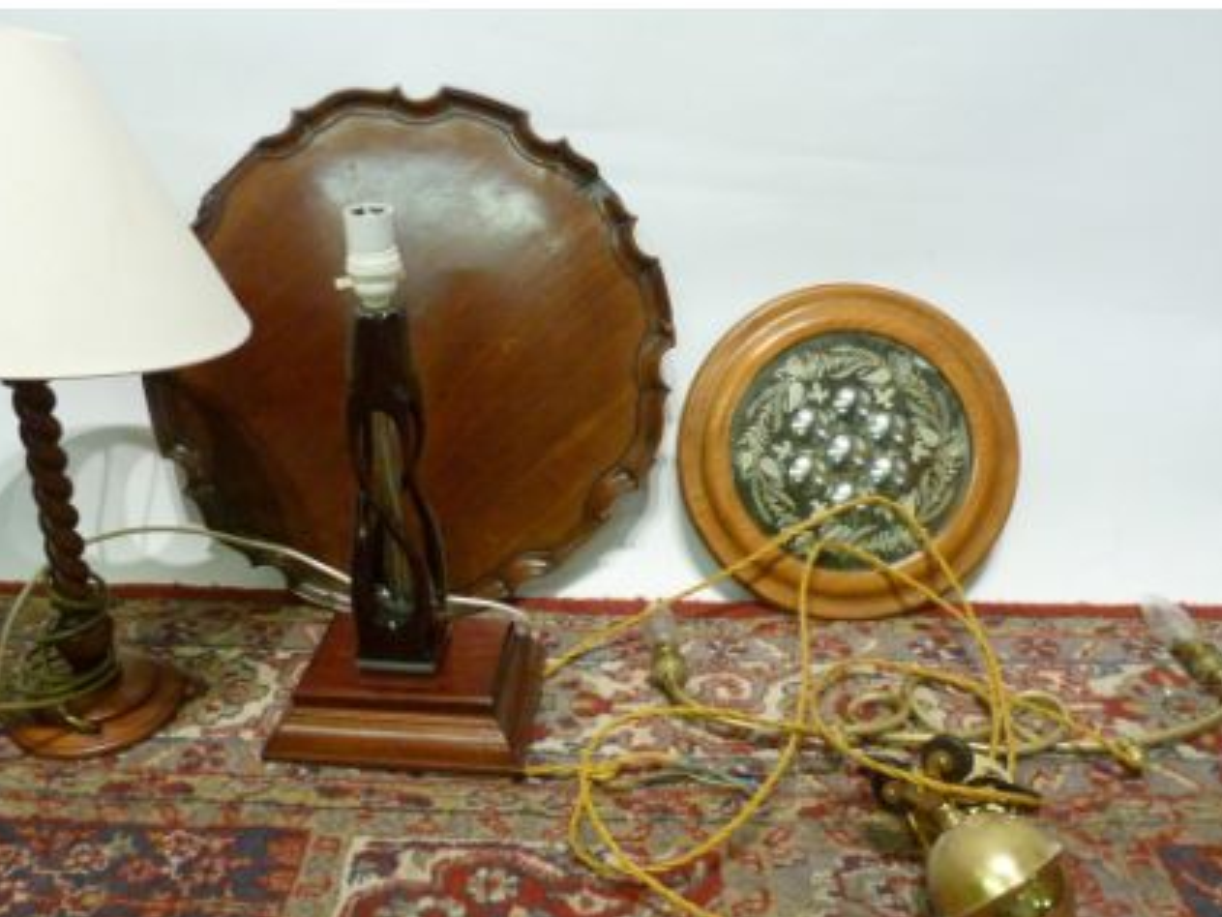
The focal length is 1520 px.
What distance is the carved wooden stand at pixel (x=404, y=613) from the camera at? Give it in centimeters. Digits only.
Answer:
134.7
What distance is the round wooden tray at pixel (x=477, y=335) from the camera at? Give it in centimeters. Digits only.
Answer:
146.7
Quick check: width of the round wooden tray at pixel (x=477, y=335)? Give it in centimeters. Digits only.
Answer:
48.9
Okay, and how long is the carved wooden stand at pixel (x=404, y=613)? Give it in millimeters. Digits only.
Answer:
399
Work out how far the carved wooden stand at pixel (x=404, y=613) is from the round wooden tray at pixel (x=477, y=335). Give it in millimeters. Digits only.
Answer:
292
